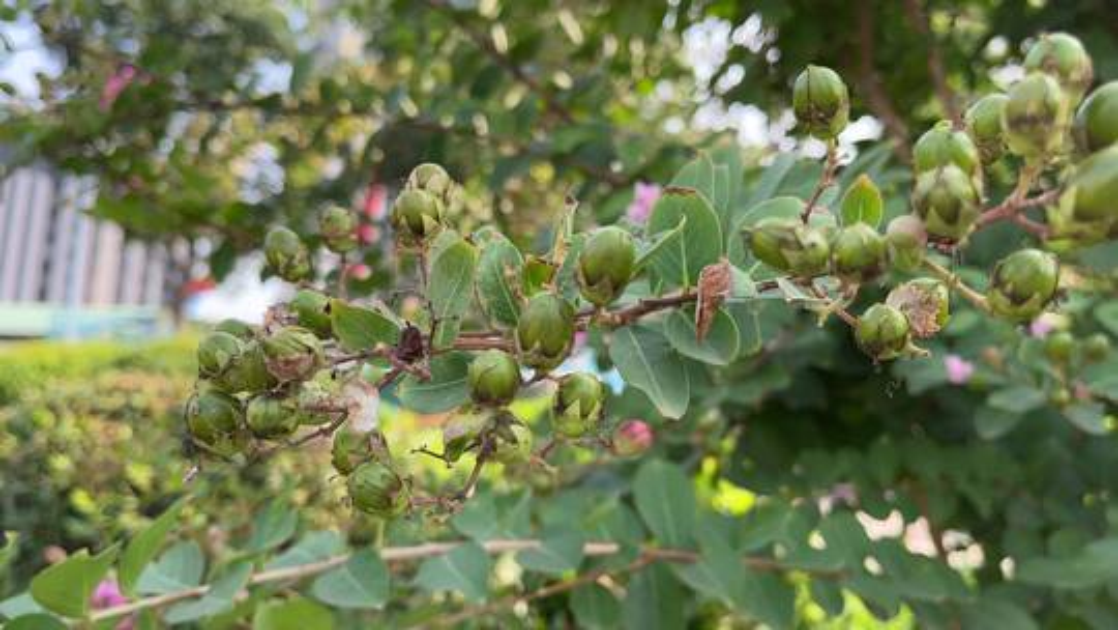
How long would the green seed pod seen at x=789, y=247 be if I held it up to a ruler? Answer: around 0.014 meters
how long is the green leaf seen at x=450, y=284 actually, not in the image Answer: around 0.020 meters
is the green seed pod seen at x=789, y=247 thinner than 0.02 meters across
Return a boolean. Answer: true
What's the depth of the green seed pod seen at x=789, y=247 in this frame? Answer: around 0.248 meters
